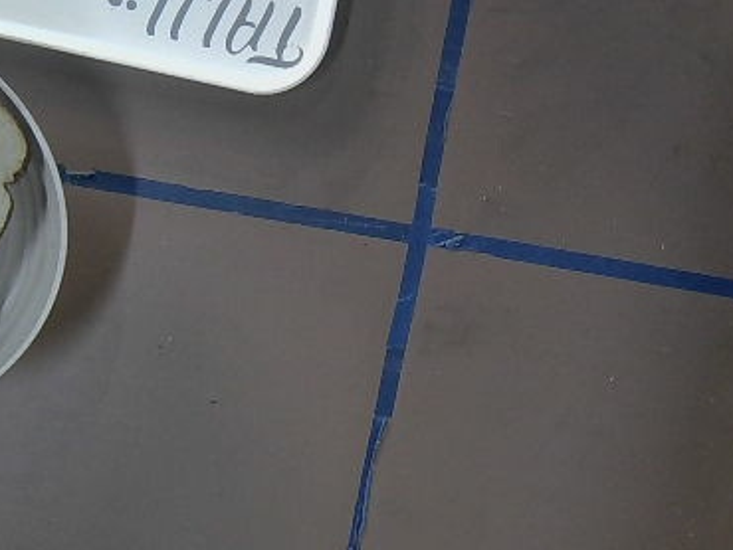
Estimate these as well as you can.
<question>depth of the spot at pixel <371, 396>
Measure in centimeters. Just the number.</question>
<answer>49.9</answer>
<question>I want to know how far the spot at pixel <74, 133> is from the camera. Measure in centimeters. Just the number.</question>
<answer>47.5</answer>
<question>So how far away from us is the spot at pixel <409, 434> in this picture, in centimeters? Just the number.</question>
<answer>50.3</answer>
